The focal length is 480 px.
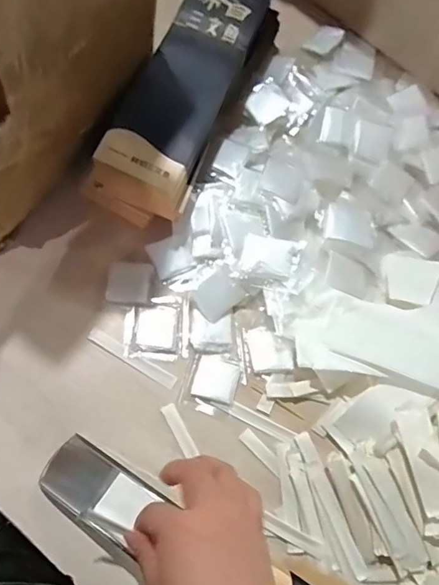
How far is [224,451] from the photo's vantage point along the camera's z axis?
0.408 metres

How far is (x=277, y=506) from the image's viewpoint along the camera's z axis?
394 mm

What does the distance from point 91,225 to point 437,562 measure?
42.6 centimetres

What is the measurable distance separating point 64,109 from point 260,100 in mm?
220

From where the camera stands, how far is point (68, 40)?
373 millimetres

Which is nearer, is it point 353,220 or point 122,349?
point 122,349

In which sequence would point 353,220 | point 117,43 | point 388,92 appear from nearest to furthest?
1. point 117,43
2. point 353,220
3. point 388,92

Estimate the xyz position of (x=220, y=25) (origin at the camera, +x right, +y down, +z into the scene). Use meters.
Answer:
(-0.002, -0.245, 0.509)

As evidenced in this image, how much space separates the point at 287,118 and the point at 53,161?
247 millimetres

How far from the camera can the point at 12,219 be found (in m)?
0.430

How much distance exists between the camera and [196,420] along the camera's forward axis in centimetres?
41.8

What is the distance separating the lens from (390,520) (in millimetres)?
386

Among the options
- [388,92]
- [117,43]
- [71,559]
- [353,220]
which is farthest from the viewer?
[388,92]

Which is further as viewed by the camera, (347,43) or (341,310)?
(347,43)

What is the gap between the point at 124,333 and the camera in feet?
1.456

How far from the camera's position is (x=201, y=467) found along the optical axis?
0.313 m

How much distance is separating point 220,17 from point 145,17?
0.278 feet

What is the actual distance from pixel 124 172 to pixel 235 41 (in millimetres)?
176

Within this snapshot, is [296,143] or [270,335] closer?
[270,335]

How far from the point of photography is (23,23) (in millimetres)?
328

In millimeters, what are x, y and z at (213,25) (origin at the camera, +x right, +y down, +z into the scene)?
(-9, -246, 509)

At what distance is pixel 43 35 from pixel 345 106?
31.4cm

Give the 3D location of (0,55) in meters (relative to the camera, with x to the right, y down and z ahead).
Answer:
(-0.138, -0.145, 0.321)
